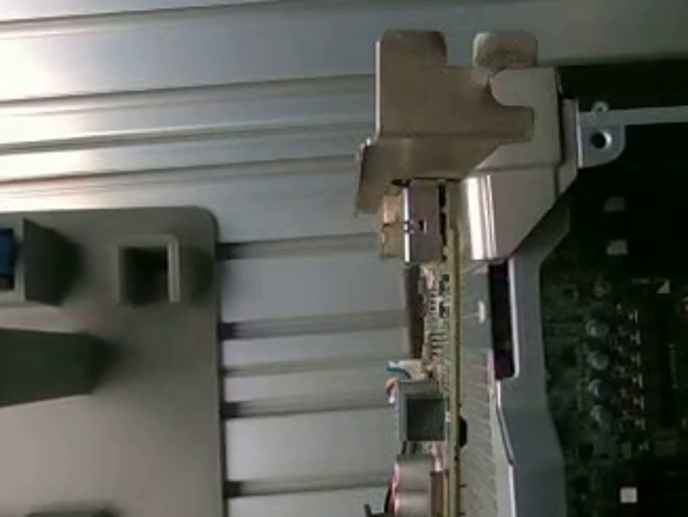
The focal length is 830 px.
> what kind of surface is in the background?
Grooved silvery metal surface
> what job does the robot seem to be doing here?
Probably assembling or handling computer hardware
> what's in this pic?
A circuit card seen edge-on with a bent metal bracket at one end, next to a darker circuit board, with ridged metal and a grey molded fixture on the other side.
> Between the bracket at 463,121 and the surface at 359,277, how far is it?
About 28.7 cm
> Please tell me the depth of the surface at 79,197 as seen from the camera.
About 42.6 cm
